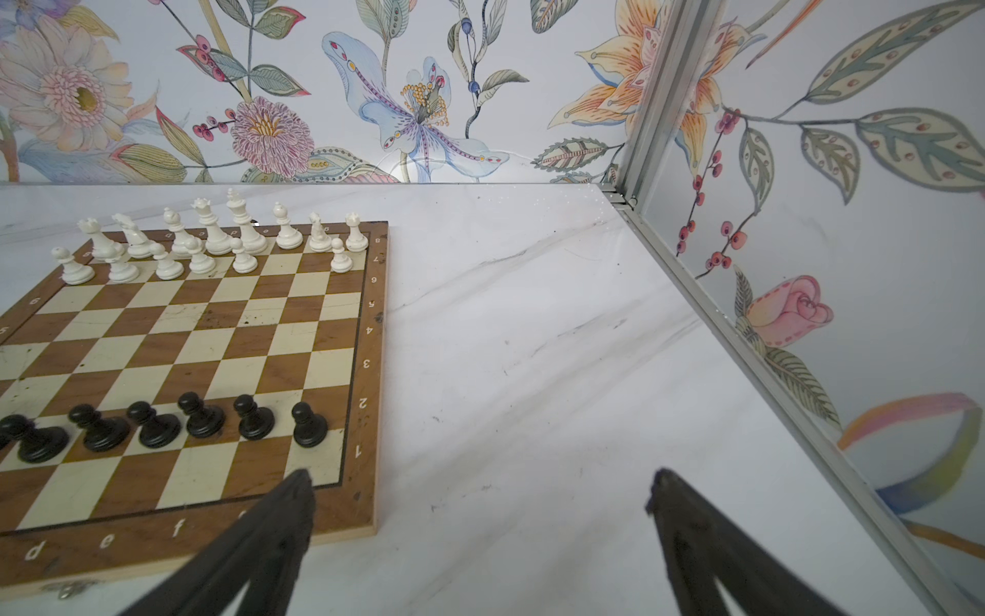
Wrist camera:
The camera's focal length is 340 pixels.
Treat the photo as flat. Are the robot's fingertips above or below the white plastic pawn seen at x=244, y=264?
In the photo, the robot's fingertips are below the white plastic pawn seen at x=244, y=264.
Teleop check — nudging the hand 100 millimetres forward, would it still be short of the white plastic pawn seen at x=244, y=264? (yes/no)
Yes
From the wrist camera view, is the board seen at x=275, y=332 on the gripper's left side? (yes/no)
Yes
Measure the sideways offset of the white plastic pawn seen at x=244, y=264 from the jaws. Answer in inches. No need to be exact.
Maybe 7 inches to the left.
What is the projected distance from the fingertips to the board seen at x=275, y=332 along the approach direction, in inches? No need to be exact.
5 inches from the fingertips.
